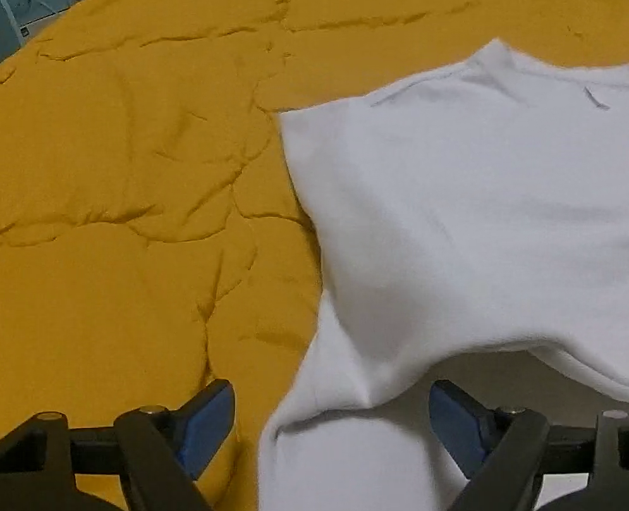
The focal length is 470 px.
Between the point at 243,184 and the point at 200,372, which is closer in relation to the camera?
the point at 200,372

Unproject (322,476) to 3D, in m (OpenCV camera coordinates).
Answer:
(0.002, 0.081, 0.160)

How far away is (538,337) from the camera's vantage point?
0.147 m

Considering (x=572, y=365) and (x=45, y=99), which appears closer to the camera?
(x=572, y=365)

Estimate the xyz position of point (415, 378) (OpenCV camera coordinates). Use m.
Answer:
(0.036, 0.044, 0.165)

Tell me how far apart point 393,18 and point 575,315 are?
0.429 meters

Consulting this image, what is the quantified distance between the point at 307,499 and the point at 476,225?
0.160 metres

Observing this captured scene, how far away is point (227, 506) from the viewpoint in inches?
6.34

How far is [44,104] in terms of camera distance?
421mm

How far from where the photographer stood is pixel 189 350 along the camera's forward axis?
0.209m

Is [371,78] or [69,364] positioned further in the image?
[371,78]

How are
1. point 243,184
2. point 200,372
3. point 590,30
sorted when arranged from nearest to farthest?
point 200,372
point 243,184
point 590,30

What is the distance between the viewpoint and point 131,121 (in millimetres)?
370

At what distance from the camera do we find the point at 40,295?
0.239m

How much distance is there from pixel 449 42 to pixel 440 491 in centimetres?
42.1

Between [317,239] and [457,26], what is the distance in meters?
0.363

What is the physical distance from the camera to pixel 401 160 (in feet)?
0.917

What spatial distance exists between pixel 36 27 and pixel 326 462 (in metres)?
1.940

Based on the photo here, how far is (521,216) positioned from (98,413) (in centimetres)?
23.4

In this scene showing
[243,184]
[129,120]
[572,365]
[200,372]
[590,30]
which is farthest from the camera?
[590,30]

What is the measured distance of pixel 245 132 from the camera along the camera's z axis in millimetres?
337

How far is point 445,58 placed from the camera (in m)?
0.402

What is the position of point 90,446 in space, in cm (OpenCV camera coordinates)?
(-4.8, 4.0, 8.7)
